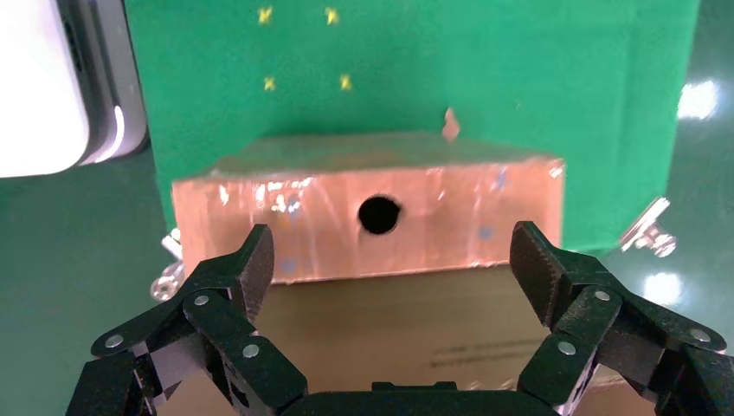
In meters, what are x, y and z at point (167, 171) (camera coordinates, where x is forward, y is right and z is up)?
(0.417, -0.224, 0.046)

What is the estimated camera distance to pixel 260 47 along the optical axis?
15.44 inches

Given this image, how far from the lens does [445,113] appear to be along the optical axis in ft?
1.37

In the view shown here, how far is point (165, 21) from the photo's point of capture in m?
0.38

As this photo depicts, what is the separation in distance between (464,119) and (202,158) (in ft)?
0.97

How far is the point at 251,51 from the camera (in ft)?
1.29

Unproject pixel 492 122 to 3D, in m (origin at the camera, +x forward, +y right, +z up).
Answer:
(0.421, 0.137, 0.100)

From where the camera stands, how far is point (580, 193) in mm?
447

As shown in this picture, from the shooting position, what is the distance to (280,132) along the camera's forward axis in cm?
41.6

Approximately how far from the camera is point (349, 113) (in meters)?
0.41

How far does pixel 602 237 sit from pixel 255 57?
45.6 centimetres

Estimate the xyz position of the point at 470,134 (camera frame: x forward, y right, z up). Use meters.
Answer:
(0.424, 0.113, 0.087)

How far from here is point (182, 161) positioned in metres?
0.42

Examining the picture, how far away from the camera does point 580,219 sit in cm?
45.6

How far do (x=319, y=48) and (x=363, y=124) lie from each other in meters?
0.09
